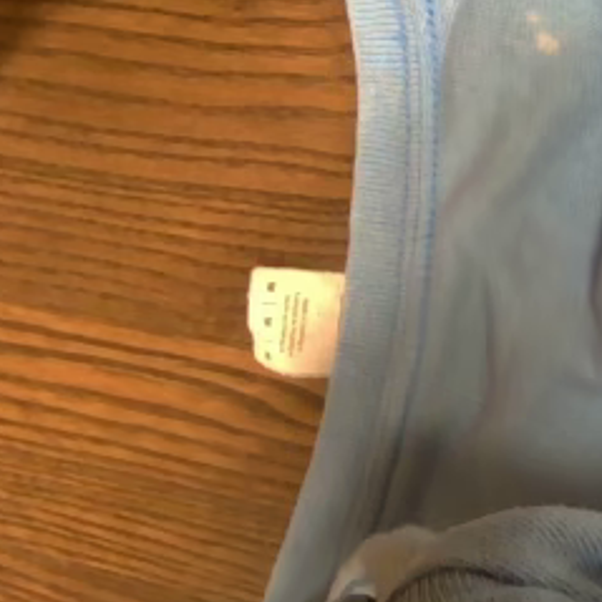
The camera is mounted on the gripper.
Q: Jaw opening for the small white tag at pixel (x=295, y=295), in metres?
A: About 0.023 metres
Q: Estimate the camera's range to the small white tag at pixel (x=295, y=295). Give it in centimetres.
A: About 20.6 centimetres
